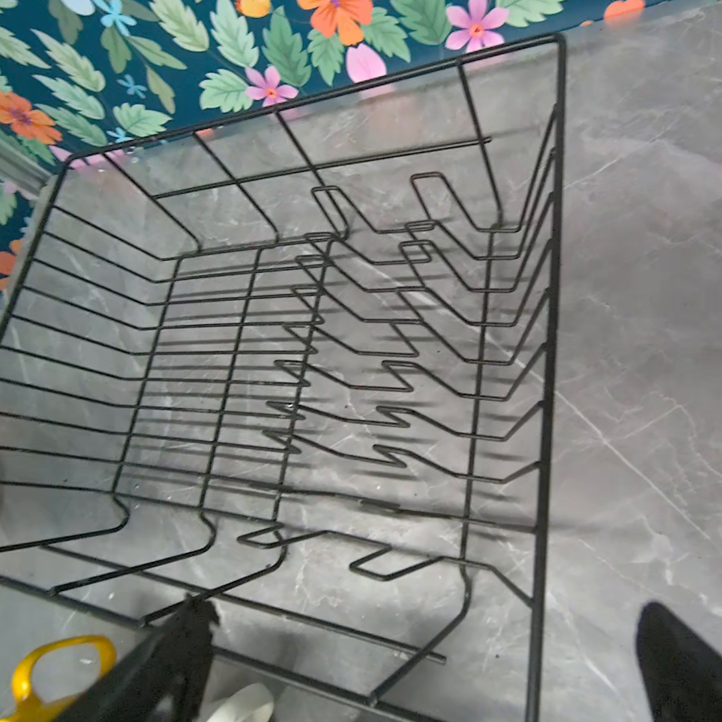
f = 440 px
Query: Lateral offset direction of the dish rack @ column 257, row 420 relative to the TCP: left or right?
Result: Looks like left.
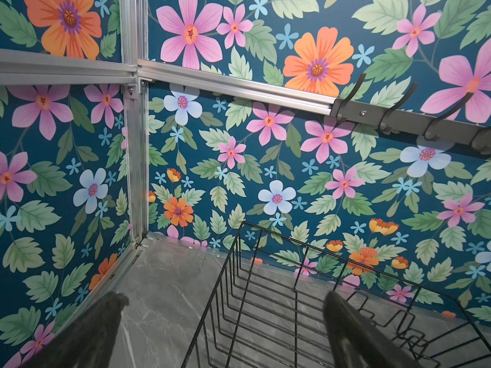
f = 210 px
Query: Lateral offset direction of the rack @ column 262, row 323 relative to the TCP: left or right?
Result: Looks like right.
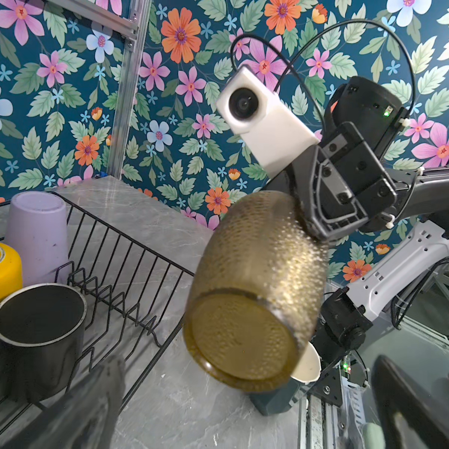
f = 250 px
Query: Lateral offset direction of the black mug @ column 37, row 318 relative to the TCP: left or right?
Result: Looks like left.
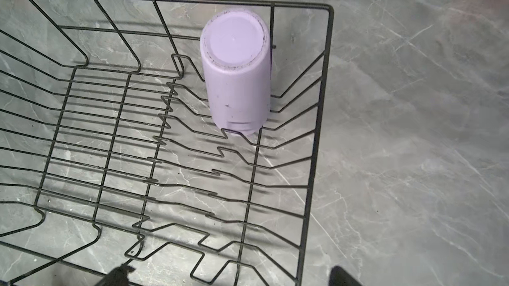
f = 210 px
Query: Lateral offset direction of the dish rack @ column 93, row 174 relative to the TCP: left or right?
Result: Looks like left.
